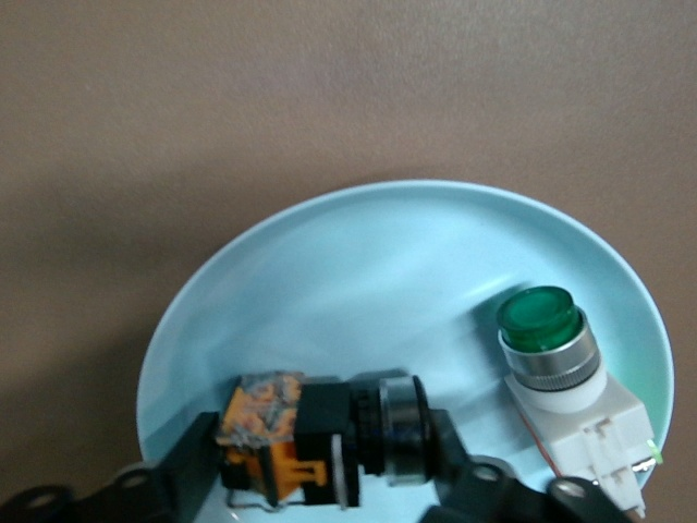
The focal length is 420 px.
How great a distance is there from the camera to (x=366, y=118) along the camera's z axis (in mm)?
126

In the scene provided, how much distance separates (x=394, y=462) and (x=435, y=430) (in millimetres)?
17

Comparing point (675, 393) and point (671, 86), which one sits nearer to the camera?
point (671, 86)

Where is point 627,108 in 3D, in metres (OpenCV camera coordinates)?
(0.084, -0.048, 0.127)

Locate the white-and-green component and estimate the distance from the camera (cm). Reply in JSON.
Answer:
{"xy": [561, 376], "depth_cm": 12.2}

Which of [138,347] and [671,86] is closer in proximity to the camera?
[671,86]

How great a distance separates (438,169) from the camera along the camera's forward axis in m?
0.132

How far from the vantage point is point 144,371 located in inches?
5.48

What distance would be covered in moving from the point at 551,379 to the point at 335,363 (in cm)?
7.1

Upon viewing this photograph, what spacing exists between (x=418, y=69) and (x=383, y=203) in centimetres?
4.0

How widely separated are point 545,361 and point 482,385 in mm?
40

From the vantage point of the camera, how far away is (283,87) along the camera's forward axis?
4.82 inches

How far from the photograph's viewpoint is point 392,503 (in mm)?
176

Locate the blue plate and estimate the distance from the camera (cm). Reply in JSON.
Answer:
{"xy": [359, 274], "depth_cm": 14.0}

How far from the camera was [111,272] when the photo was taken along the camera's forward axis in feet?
0.464

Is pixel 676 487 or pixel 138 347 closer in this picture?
pixel 138 347

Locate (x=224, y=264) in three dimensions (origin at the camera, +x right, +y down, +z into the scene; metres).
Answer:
(-0.039, -0.001, 0.130)

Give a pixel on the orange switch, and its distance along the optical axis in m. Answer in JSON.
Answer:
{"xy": [317, 437], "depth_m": 0.123}

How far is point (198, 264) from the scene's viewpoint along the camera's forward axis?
14.1 centimetres

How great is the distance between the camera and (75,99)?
0.401ft
